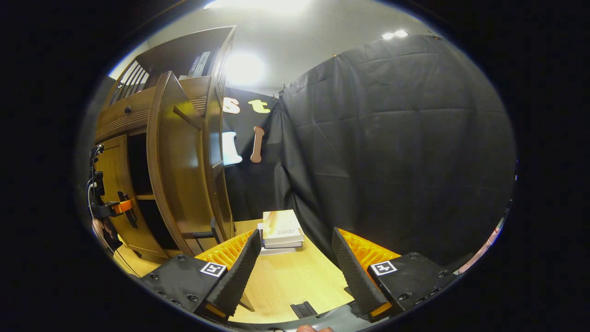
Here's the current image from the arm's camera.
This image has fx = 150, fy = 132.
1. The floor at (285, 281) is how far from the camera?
About 15.3 in
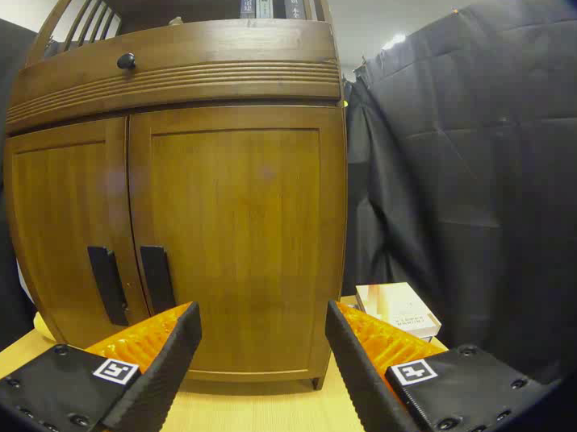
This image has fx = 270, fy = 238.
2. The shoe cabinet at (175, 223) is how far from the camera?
About 11.7 in
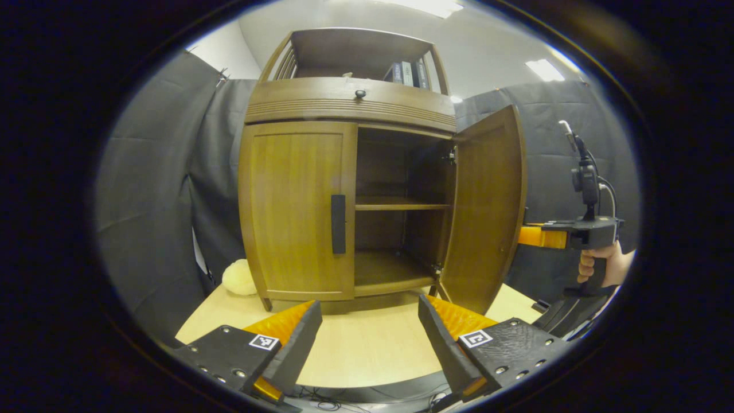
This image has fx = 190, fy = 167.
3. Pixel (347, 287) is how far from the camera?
About 18.8 in
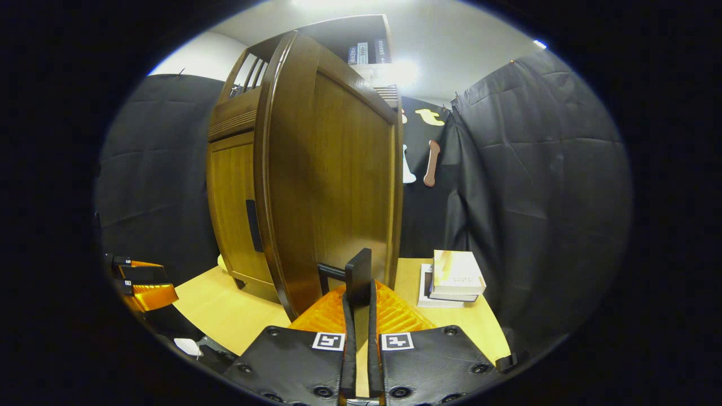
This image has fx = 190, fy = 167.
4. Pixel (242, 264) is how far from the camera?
About 18.2 in
